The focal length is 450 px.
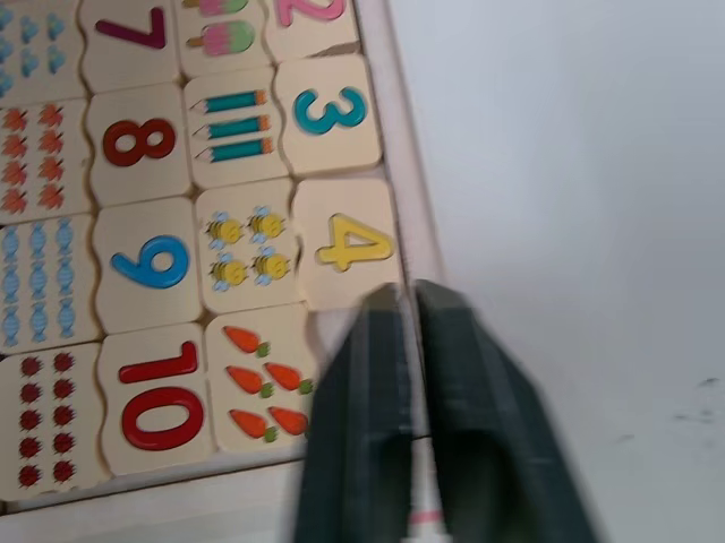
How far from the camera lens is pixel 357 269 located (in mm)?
123

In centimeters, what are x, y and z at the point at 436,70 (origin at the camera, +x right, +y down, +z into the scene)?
(2.3, -6.2, 13.7)

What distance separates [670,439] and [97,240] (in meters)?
0.17

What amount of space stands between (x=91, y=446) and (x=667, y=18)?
0.21 metres

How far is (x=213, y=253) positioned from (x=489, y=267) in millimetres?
77

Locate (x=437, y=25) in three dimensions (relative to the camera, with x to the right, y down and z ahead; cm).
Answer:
(2.4, -7.8, 14.0)

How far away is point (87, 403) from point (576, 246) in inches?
5.51

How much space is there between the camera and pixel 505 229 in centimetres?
12.8

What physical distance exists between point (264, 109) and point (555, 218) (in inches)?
3.58

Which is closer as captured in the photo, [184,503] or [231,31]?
[184,503]

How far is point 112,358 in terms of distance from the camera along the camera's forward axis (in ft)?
0.38

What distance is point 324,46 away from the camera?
13.4 cm

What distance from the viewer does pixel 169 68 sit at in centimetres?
13.3

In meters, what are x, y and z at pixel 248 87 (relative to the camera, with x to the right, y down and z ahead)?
(-0.034, -0.054, 0.132)

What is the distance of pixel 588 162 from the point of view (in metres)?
0.13

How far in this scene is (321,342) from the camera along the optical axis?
11.9 centimetres

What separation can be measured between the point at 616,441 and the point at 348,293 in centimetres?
8.2

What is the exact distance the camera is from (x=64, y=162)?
12.7cm

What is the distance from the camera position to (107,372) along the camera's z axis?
0.382 feet
